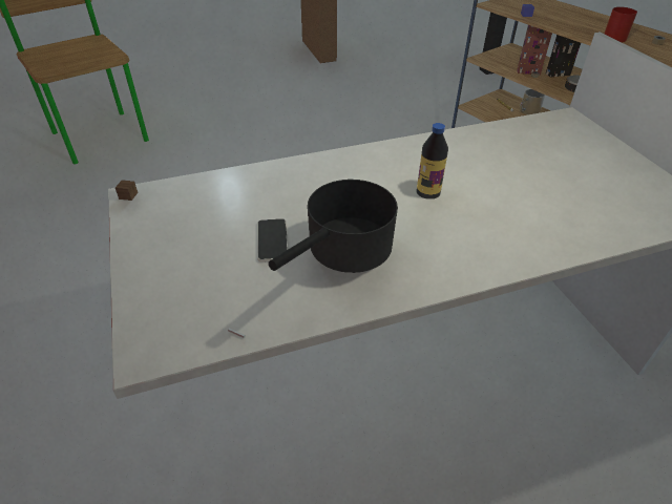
From the camera's viewpoint, is the phone seen at (271, 238) closer in than the spot at (461, 142)?
yep

Are the camera and the spot at (401, 222) separated by more than 3 meters?
nope

i need the depth for the bottle seen at (433, 164)
Use a full sentence.
The bottle seen at (433, 164) has a depth from the camera of 1.26 meters.

Depth estimate for the block seen at (126, 190), please. Use a full sentence.
The block seen at (126, 190) appears at a camera distance of 1.30 meters.

How far is the spot at (485, 336) from me, looking through this camera? Use a full sentence.
The image puts the spot at (485, 336) at a depth of 1.82 meters.

Can you tell how far the pot seen at (348, 215) is from the camera? Use a full sentence.
The distance between the lens and the pot seen at (348, 215) is 1.27 meters.

